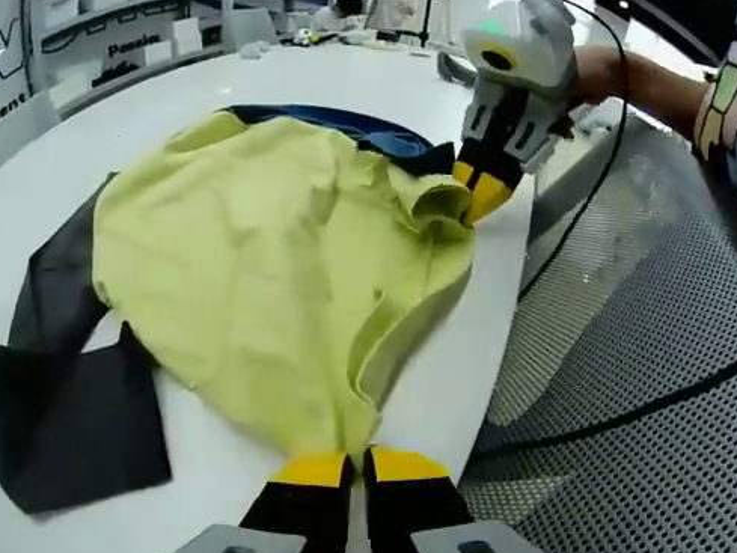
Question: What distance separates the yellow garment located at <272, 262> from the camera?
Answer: About 17 cm.

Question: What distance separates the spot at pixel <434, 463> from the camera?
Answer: About 9 cm.

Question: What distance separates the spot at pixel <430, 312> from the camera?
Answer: About 19 cm.

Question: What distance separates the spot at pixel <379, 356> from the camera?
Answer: About 15 cm.

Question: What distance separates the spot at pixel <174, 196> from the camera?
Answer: About 24 cm.

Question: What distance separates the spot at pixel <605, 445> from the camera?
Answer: About 10 cm.

